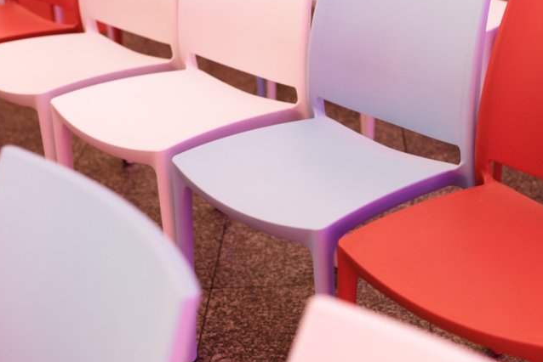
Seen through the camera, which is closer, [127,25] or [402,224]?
[402,224]

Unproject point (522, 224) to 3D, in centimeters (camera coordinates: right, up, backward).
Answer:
(47, -8, -156)

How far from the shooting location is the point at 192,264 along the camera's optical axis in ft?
6.96

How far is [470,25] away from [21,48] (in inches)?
57.0

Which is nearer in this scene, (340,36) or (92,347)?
(92,347)

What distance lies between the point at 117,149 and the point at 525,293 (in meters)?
0.99

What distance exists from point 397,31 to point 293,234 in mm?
527

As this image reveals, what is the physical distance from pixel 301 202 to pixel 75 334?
0.81m

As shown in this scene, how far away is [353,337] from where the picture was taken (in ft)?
2.00

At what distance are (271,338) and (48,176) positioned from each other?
1204 mm

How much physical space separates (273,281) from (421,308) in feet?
3.08

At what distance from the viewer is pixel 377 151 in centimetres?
189

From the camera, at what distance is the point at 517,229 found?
154cm

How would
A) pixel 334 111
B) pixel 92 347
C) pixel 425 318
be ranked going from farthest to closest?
pixel 334 111, pixel 425 318, pixel 92 347

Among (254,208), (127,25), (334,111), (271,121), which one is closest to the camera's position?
(254,208)

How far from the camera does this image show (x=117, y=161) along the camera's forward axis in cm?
294

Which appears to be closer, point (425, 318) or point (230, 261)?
point (425, 318)

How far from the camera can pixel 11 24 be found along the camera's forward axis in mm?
2792

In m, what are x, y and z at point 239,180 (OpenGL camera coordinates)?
(-0.06, 0.00, -1.75)

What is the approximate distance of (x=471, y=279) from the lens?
4.56ft

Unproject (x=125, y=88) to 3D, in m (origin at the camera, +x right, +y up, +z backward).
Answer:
(-0.38, 0.24, -2.24)

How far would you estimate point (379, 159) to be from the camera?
1.84 meters

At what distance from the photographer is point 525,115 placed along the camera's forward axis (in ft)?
5.33
